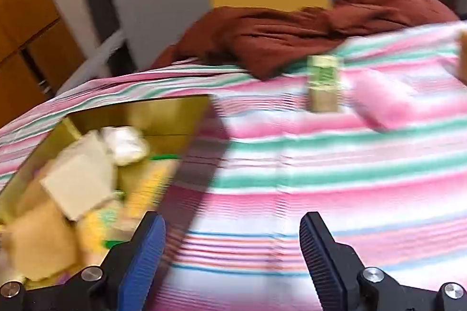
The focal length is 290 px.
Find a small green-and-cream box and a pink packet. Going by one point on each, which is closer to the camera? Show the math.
Small green-and-cream box: pixel (324, 82), depth ~ 28.0 cm
Pink packet: pixel (386, 102), depth ~ 23.4 cm
Depths: 23.4 < 28.0
Closer to the camera: pink packet
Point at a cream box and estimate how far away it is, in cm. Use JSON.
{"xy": [81, 182], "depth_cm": 24.3}
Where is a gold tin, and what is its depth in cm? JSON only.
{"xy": [189, 116], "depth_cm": 29.9}
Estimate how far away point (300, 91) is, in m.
0.329
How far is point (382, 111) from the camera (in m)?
0.237
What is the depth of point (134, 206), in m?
0.221
